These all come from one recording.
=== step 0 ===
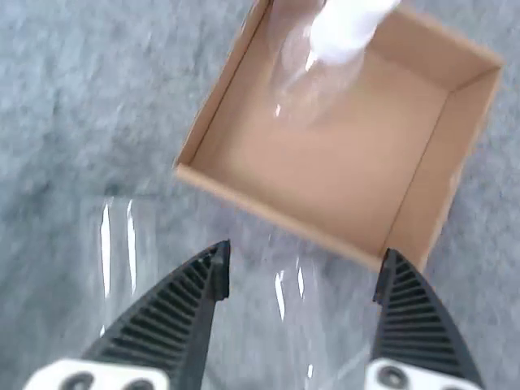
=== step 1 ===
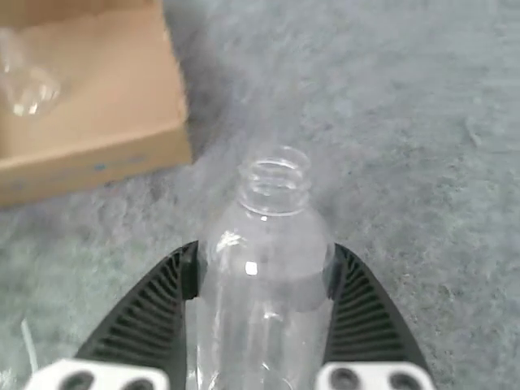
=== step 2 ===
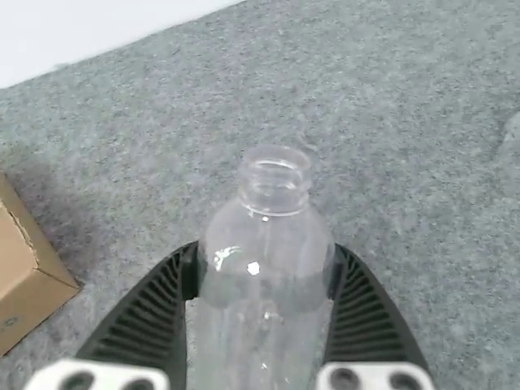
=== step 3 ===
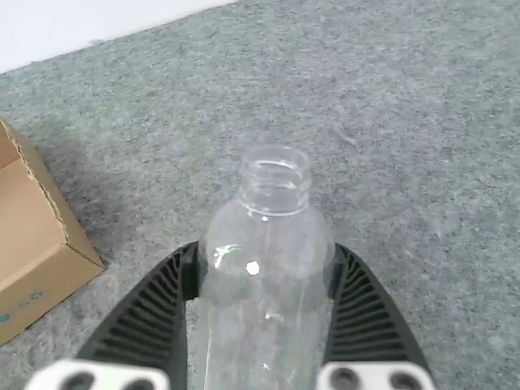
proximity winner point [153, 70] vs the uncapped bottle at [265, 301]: The uncapped bottle at [265, 301]
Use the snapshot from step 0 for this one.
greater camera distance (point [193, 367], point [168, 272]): Point [168, 272]
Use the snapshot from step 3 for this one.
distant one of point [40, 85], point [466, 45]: Point [40, 85]
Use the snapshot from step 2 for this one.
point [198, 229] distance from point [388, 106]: 7.1 inches
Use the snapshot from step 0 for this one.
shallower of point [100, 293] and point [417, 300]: Point [417, 300]
